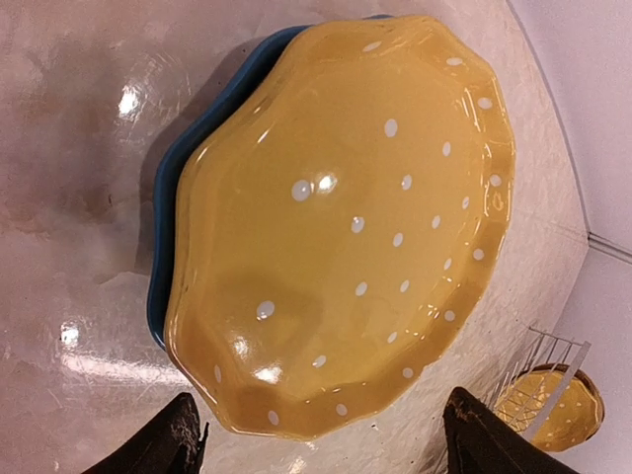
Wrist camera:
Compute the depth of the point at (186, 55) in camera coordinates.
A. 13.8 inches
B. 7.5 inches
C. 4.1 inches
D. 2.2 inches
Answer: C.
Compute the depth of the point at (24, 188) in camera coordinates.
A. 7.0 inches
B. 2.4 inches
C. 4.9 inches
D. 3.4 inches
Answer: D.
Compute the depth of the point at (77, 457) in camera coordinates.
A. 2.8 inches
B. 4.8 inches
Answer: B.
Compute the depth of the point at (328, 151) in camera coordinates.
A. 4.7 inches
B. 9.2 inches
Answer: A.
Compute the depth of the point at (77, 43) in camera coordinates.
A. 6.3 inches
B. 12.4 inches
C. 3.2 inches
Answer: C.
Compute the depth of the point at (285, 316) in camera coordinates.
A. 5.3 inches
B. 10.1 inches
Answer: A.
